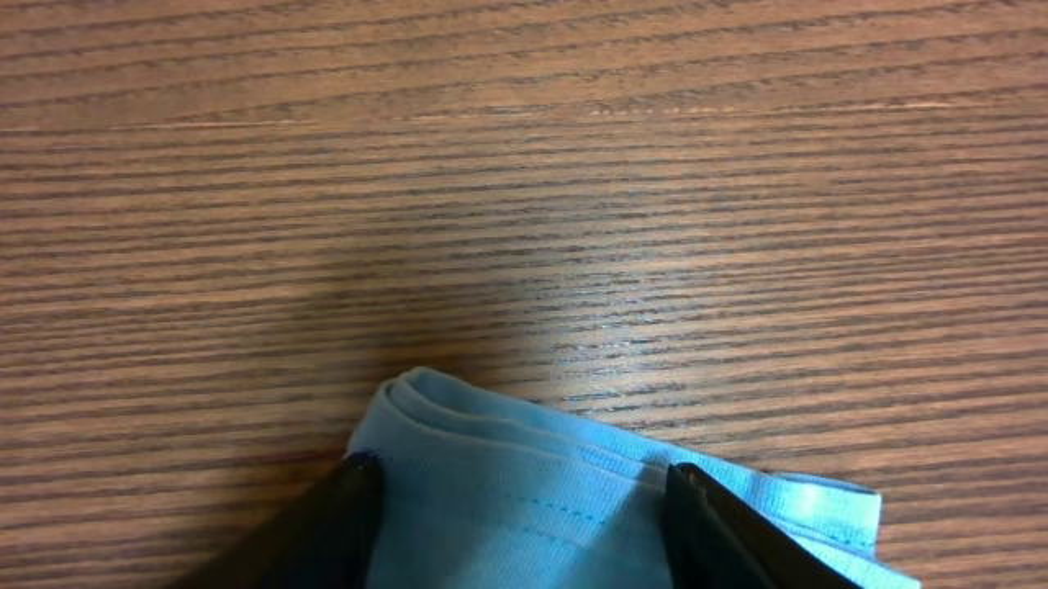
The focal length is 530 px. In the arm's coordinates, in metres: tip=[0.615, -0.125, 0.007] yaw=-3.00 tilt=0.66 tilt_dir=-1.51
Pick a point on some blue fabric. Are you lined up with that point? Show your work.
Blue fabric: pixel (526, 483)
Where the gripper would land, going straight down: (519, 482)
Offset right in the picture ≈ 0.001 m
Offset up in the picture ≈ 0.000 m
Picture right, in the arm's axes = (cos(yaw), sin(yaw)) = (cos(-3.00), sin(-3.00)) = (-0.990, -0.141)
Picture up, in the arm's axes = (-sin(yaw), cos(yaw)) = (0.141, -0.990)
Move = offset right * picture right + offset up * picture up = 0.001 * (-0.990, -0.141) + 0.000 * (0.141, -0.990) = (-0.001, 0.000) m
New position = tip + move = (0.615, -0.125) + (-0.001, 0.000) = (0.614, -0.125) m
Distance to move = sqrt((-0.001)^2 + 0.000^2) = 0.001 m
Lined up (within 0.02 m)? 0.001 < 0.02, so yes
